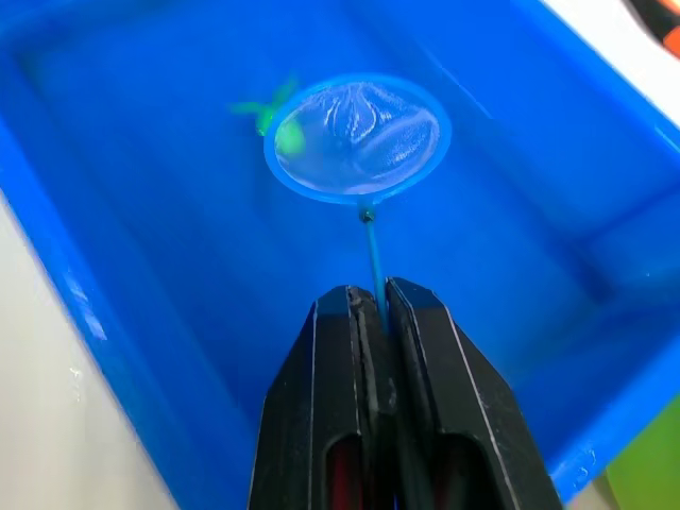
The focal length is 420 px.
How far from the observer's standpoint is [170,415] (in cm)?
10.3

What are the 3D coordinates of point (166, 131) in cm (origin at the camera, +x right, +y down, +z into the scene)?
(-8.3, -5.8, 19.7)

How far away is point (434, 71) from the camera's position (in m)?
0.217

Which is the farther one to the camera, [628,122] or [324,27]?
[324,27]

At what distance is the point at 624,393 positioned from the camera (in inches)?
4.42

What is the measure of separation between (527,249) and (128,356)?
0.555 feet

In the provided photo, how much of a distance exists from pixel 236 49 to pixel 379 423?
0.696 feet

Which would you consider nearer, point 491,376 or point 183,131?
point 491,376

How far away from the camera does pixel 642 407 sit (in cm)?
11.1

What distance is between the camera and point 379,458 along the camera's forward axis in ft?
0.200

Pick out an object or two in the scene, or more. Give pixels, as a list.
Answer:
- small net (358, 138)

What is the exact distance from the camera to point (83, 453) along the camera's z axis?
0.159 m

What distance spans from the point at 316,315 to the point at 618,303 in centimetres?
16.7

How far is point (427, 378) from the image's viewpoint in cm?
6.0

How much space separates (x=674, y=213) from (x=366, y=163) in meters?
0.118

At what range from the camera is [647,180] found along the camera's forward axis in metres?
0.158

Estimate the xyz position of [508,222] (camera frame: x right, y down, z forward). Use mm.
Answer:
(80, -14, 196)
